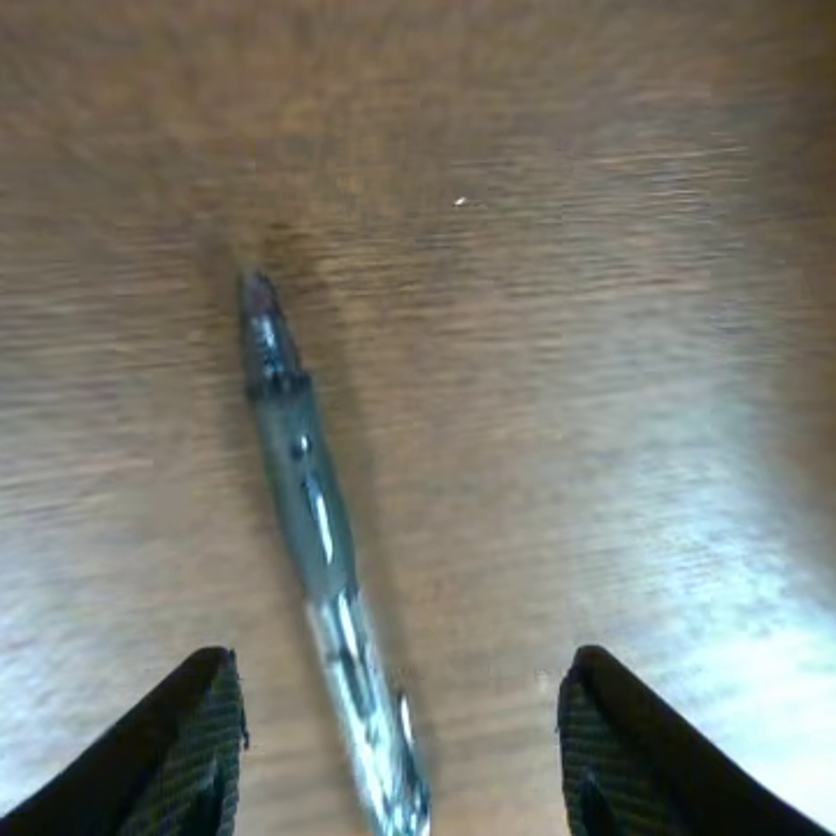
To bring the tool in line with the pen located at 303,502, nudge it left.
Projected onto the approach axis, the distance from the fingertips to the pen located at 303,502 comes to 3.8 cm.
